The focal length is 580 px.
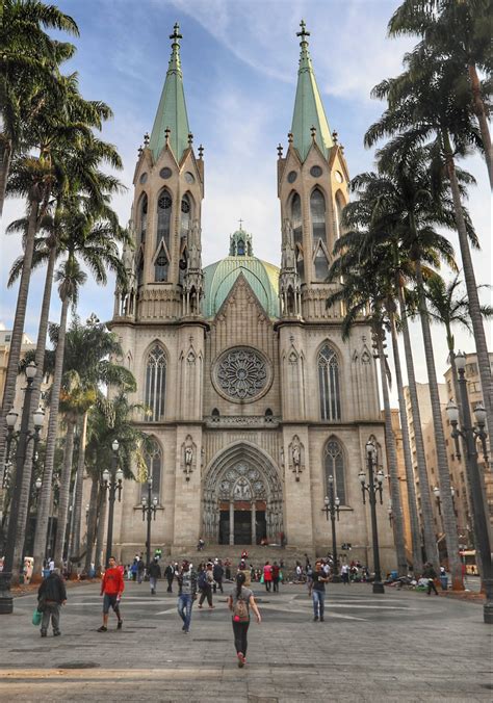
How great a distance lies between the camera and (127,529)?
3922 centimetres

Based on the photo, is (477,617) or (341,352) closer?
(477,617)

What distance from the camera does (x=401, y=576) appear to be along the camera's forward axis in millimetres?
28797

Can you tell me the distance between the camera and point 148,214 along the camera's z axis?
1927 inches

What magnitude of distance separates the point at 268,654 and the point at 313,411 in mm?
33670

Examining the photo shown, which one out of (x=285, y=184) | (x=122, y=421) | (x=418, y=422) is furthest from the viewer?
(x=285, y=184)

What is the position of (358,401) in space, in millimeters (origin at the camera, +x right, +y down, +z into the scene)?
(8085, 3647, 42156)

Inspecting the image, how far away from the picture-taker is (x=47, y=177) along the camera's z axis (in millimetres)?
21844

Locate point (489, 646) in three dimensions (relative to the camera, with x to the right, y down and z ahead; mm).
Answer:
(4175, 5069, 10023)

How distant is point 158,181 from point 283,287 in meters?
15.1

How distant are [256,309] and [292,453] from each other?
12772 millimetres

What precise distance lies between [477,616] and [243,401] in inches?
1184

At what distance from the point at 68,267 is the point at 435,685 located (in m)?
24.7

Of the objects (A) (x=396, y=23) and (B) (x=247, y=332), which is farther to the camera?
(B) (x=247, y=332)

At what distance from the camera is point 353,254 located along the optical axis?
3023 cm

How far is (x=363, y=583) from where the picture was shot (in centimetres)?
3319

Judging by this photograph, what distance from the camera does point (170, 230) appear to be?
48.8m

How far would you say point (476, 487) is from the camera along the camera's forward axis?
47.2 ft

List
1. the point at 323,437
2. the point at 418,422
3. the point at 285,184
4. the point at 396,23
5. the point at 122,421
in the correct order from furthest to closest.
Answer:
the point at 285,184 → the point at 323,437 → the point at 122,421 → the point at 418,422 → the point at 396,23

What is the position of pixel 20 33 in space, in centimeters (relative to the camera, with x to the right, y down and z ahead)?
(-683, -959, 1759)

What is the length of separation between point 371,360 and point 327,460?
8.11 metres

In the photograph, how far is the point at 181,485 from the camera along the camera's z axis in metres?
39.5

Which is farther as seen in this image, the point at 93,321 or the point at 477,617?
the point at 93,321
